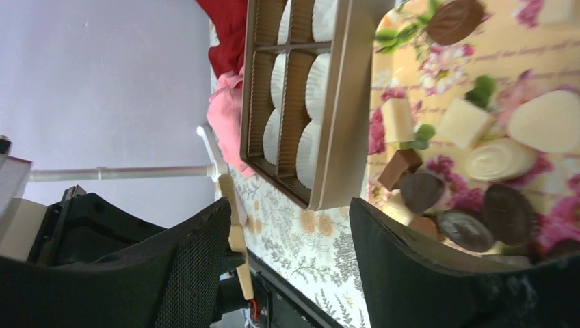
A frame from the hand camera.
Query: How broad is the chocolate at pixel [421, 184]? No need to be exact. Say it as you would aloud.
Result: Three centimetres.
Query: closer one? the chocolate at pixel [421, 184] / the flowered tray at pixel [520, 51]
Result: The flowered tray.
Query: From where this photo was taken, how far away is the white paper cup at pixel [317, 82]? No need to be exact. Say it as you would aloud.
Result: Thirty-five centimetres.
Query: What's the camera's distance to the brown divided box at pixel [339, 173]? No need to be exact. Say it as you would aloud.
Result: Twenty-nine centimetres.
